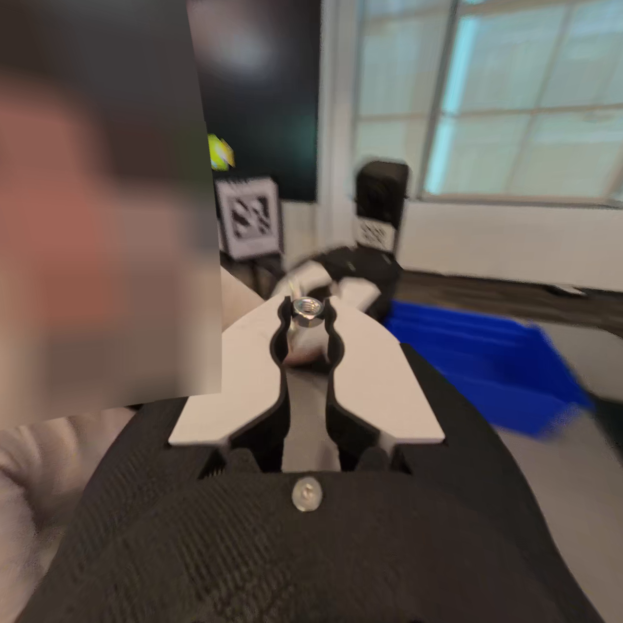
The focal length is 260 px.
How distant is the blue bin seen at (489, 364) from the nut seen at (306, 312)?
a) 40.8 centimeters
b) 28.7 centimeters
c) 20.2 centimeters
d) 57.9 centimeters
d) 57.9 centimeters
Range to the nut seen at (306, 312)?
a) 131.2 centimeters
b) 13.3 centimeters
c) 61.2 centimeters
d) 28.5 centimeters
b) 13.3 centimeters
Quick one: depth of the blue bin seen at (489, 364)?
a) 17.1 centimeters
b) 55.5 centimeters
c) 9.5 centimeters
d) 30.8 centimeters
b) 55.5 centimeters
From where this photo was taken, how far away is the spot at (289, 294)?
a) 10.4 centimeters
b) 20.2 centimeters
b) 20.2 centimeters
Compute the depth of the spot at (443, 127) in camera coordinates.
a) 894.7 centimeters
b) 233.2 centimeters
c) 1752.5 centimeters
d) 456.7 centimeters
b) 233.2 centimeters
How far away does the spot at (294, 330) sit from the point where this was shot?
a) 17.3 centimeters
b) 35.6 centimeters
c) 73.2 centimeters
a) 17.3 centimeters
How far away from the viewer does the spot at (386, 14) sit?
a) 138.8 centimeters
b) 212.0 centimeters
b) 212.0 centimeters
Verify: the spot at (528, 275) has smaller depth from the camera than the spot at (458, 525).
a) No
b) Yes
a) No
